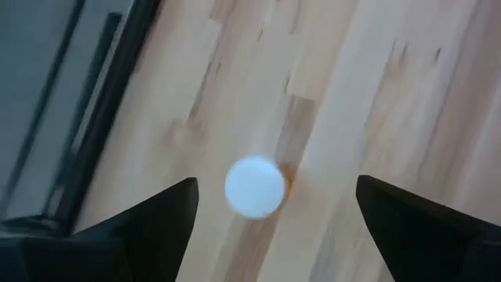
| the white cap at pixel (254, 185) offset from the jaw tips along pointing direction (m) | 0.07 |
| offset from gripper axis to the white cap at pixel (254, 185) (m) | left by 0.01, then down by 0.04 |
